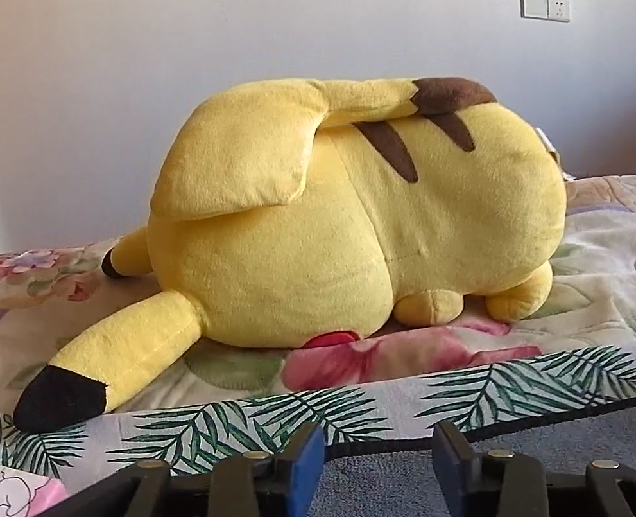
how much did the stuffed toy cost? can't tell the price of the toy just from a photo.
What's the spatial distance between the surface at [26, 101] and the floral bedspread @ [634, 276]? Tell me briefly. They're about 1611 mm apart.
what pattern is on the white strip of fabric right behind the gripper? it has a pattern of green palm-like leaves.
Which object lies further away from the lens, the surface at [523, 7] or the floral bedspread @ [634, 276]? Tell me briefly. The surface at [523, 7] is farther.
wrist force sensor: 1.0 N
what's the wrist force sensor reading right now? 1.0 N
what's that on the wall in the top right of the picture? a white outlet plate
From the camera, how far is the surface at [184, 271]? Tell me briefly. Around 361 mm.
